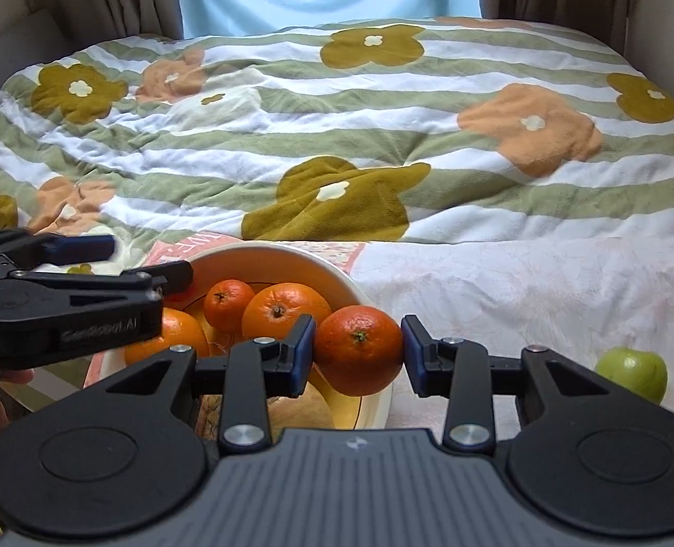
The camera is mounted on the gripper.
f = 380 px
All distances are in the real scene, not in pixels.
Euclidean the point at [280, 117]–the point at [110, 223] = 41 centimeters
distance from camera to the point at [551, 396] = 7 centimeters
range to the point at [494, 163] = 56 centimeters
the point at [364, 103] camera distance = 73 centimeters
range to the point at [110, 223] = 66 centimeters
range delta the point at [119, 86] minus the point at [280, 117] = 18 centimeters
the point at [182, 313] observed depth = 24 centimeters
